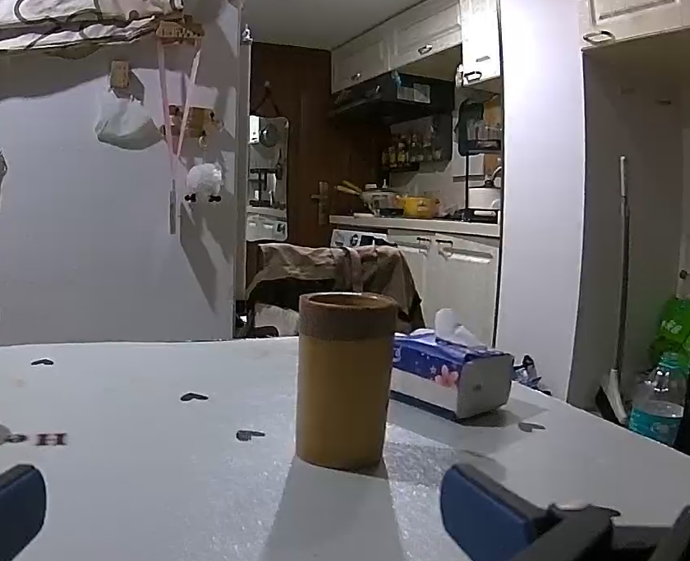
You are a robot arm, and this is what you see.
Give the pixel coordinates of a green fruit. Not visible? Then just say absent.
absent
Depth reading at the blue tissue pack? No need to be exact. Reply in plain English. Not visible? Then just say absent.
The camera depth at the blue tissue pack is 21 in.
